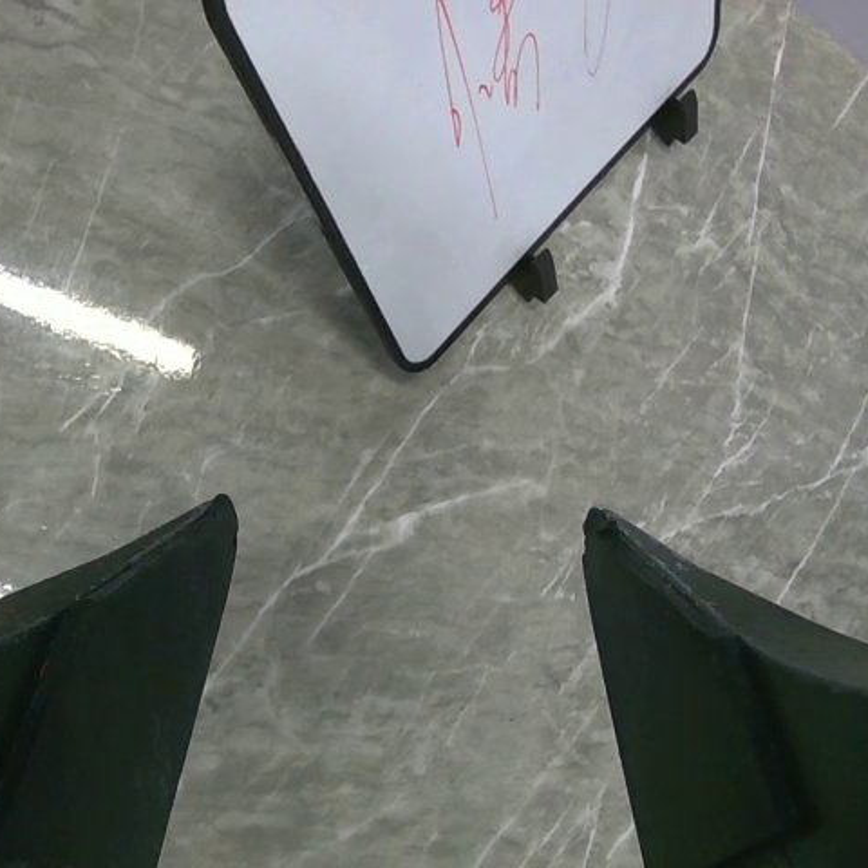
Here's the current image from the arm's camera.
Straight-line distance, gripper fingertips to the whiteboard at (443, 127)?
=> The whiteboard is 21.7 centimeters away.
Straight-line distance, gripper fingertips to the black stand leg at (677, 122)?
=> The black stand leg at (677, 122) is 38.7 centimeters away.
